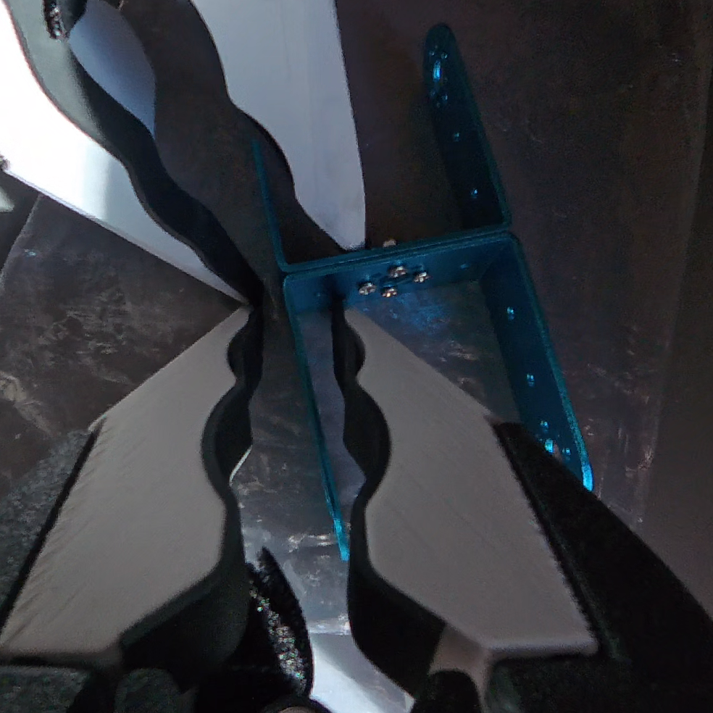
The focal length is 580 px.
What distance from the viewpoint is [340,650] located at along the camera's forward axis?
0.454 ft

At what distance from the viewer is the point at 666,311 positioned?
0.558 feet

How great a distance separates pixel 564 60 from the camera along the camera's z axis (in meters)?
0.185

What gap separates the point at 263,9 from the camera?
0.095 metres

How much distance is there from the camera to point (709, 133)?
0.184 meters

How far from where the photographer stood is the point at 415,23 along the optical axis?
0.601ft

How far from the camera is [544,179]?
0.576 ft

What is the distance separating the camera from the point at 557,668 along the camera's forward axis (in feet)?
0.208
